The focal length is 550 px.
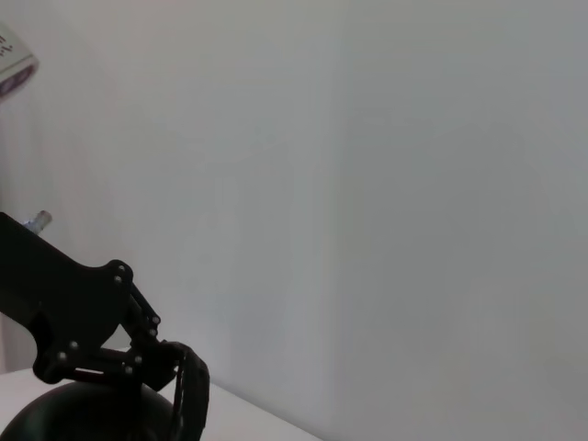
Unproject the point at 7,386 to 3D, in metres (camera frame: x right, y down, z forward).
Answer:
(-0.383, 0.216, 0.736)

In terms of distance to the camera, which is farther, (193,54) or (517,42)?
(193,54)

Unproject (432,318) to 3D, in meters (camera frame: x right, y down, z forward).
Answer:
(0.111, 0.081, 0.470)

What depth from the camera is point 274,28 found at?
1.820 feet

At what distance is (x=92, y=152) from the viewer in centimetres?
85.8

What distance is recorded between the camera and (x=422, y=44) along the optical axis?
1.460 feet

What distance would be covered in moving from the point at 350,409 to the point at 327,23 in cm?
36.7

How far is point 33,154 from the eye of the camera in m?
1.02

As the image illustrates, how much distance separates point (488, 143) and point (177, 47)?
0.41 meters

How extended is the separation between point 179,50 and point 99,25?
0.645 ft

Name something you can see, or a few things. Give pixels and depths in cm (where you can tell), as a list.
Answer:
- handle (191, 398)
- grey wall (413, 184): 46.7 cm

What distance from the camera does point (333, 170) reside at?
526 mm

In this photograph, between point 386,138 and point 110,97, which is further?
point 110,97

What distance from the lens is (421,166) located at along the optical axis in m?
0.46

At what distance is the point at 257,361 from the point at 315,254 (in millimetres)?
168

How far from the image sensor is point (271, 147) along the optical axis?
1.908ft

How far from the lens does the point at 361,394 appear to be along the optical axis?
0.54 m

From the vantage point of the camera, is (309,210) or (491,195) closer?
(491,195)
